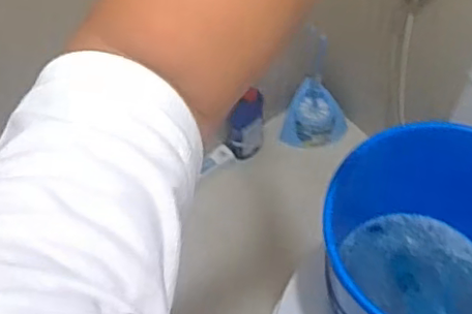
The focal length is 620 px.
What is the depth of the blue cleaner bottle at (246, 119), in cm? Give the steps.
Opposite edges: (248, 89), (247, 159)
Actual size ≈ 18.0 cm
Apparent size = √((248 − 247)² + (159 − 89)²) = 70 px
Distance = focal length × actual size ÷ apparent size = 620 × 18.0 ÷ 70 = 159.4 cm
